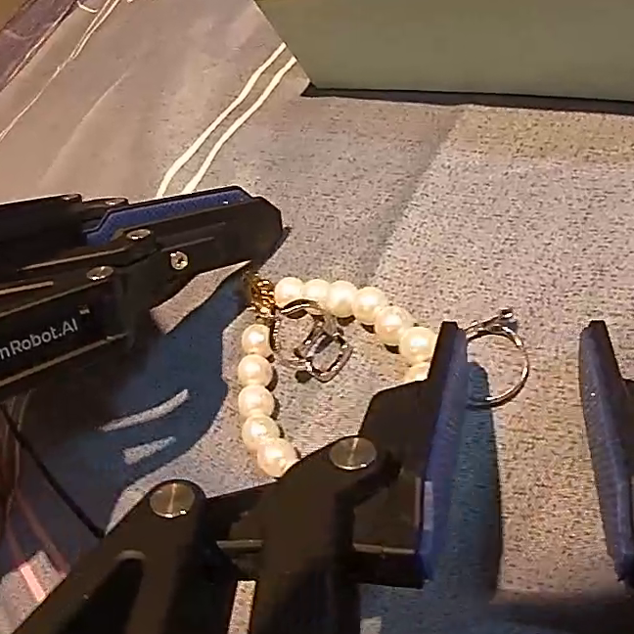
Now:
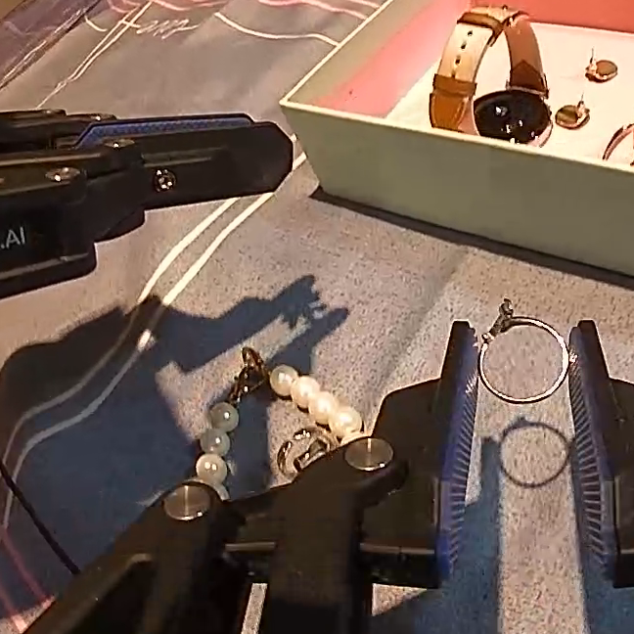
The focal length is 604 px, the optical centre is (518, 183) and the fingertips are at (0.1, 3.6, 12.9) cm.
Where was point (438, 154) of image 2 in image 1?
[417, 1]
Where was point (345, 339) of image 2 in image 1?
[340, 217]
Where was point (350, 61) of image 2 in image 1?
out of view
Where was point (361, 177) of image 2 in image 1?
[344, 56]
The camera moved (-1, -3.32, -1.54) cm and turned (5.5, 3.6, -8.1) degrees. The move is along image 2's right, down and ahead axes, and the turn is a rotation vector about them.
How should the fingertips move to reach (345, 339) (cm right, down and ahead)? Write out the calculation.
Same point in image 1: (340, 217)
Lens distortion: too large to triangulate
Depth ~ 18.9 cm
Right of the camera ~ -5.7 cm
Down from the camera ~ 5.1 cm
From the fingertips = (right, down, depth) - fingertips = (-5.7, 5.1, 18.9) - (0.1, 3.6, 12.9) = (-5.8, 1.5, 6.0) cm
If I closed now, would that point be between the fingertips? no
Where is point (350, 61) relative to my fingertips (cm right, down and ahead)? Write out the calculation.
Same point in image 1: out of view, so can't triangulate
Depth ~ 24.9 cm
Right of the camera ~ -7.2 cm
Down from the camera ~ -5.3 cm
From the fingertips = (right, down, depth) - fingertips = (-7.2, -5.3, 24.9) - (0.1, 3.6, 12.9) = (-7.3, -8.9, 12.0) cm
If I closed now, would that point be between the fingertips? no
